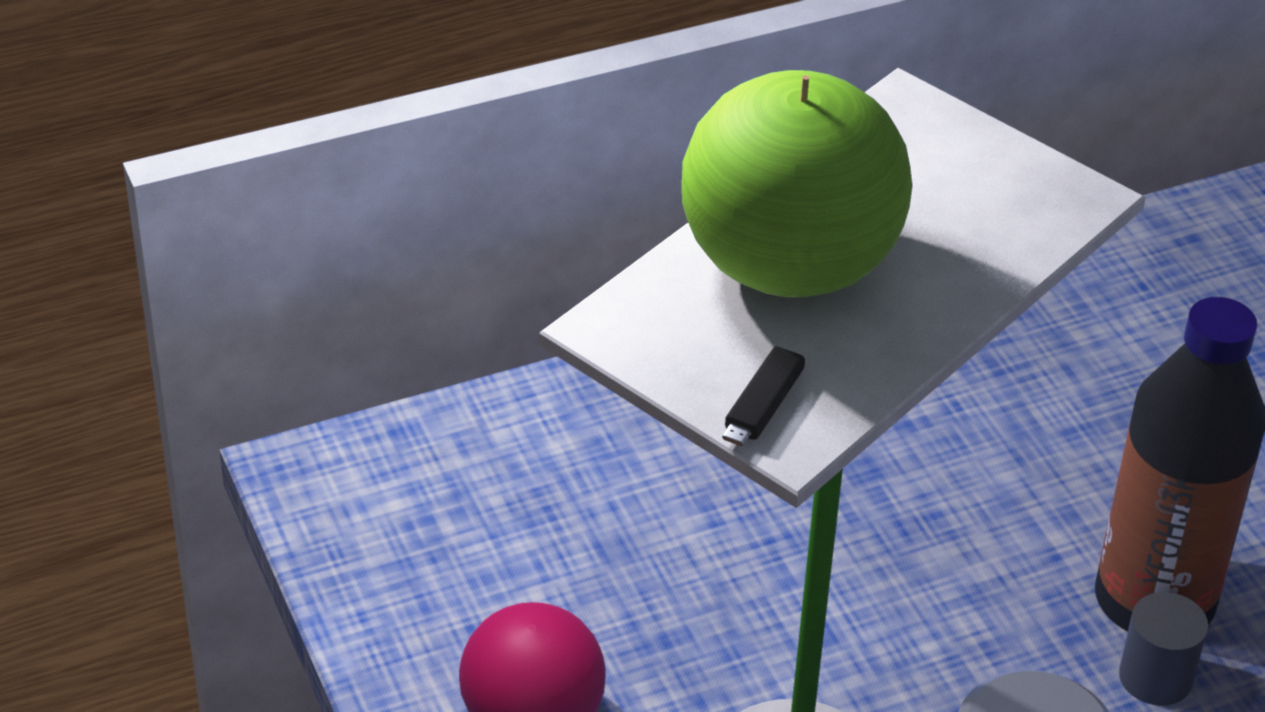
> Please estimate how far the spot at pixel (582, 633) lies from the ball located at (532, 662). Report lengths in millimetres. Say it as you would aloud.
thirty-one millimetres
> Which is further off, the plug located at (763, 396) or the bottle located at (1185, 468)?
the bottle
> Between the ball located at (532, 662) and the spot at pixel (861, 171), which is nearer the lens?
the spot at pixel (861, 171)
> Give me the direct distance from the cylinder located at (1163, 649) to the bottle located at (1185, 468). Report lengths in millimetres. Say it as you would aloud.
eighty-eight millimetres
